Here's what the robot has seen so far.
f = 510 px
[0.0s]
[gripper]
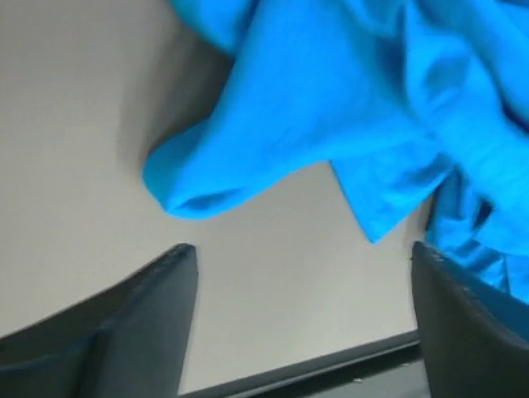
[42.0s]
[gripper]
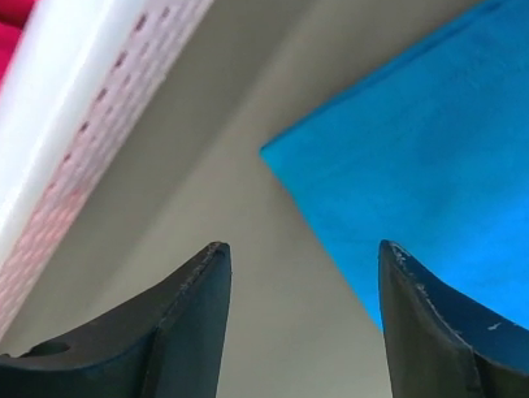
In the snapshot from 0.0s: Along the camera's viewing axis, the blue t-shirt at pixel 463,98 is 212 mm out.
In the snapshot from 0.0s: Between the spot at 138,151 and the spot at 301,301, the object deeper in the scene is the spot at 301,301.
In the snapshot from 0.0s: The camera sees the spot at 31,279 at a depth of 244 mm.
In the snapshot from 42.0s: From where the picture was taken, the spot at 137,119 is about 198 mm away.
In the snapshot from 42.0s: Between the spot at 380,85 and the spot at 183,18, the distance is 64 mm.
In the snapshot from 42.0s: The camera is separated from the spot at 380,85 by 161 mm.
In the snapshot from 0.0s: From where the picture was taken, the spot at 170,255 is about 134 mm away.
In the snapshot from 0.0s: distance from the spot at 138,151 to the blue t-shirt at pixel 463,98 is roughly 146 mm
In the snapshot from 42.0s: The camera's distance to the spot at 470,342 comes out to 76 mm.
